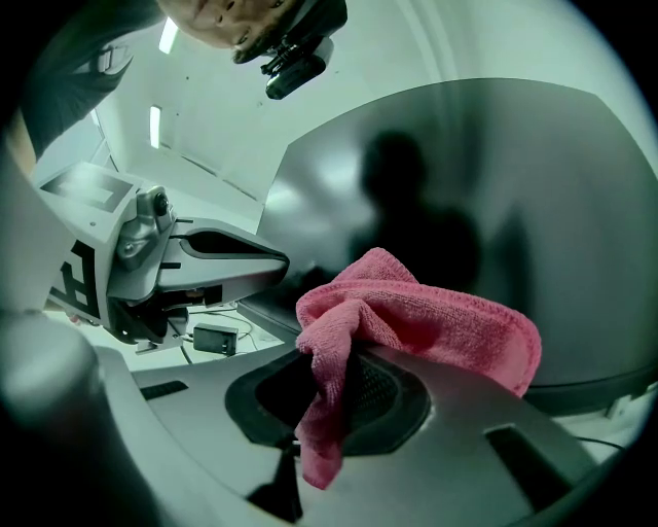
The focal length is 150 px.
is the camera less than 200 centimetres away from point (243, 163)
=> Nope
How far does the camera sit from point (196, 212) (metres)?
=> ~3.135 metres
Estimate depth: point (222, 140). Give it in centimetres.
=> ~230.3 centimetres
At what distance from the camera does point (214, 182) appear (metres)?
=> ~3.436 metres
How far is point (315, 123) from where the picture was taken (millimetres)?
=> ~1959 millimetres
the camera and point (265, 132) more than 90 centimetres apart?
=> Yep
